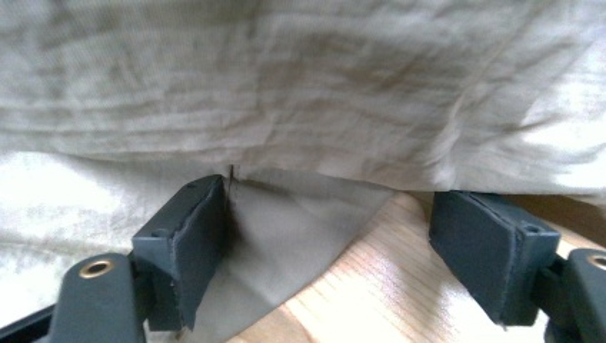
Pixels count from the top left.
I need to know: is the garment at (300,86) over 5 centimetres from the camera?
Yes.

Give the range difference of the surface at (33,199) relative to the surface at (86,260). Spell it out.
Three centimetres.

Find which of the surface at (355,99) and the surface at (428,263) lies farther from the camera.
The surface at (428,263).

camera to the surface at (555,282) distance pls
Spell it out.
Six centimetres.

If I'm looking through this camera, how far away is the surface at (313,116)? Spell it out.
Seven centimetres.

